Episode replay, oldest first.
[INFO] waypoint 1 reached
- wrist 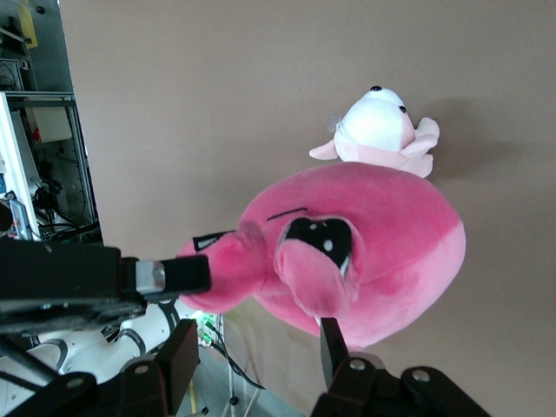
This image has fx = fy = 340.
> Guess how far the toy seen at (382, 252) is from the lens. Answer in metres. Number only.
0.213
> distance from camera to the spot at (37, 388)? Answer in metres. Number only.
0.439
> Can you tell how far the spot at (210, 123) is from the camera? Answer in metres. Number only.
0.839
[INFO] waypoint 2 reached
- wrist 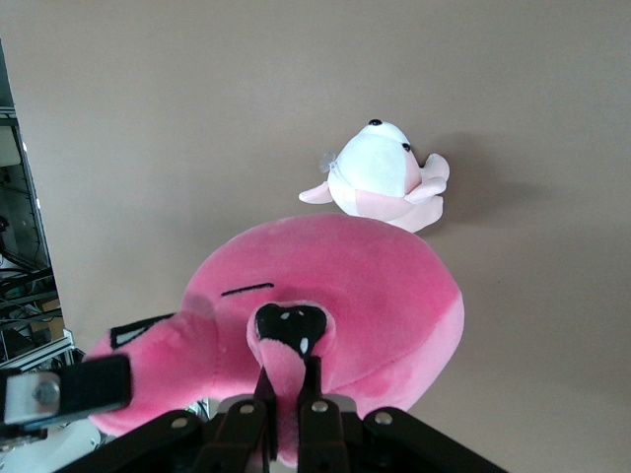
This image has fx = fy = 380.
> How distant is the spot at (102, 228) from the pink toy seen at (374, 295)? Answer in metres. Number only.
1.084
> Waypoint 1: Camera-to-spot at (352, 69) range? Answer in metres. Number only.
0.581
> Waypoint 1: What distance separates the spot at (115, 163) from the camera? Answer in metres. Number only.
1.218
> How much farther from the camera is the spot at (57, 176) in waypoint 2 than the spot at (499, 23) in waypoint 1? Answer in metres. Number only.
0.693
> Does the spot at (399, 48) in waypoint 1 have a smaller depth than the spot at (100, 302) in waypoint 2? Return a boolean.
true
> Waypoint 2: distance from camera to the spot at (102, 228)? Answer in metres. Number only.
1.063
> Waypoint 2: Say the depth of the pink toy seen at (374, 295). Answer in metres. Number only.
0.183
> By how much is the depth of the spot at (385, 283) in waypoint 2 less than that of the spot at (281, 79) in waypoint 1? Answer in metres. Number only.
0.489
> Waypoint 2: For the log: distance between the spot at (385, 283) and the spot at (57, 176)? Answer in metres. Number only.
1.265
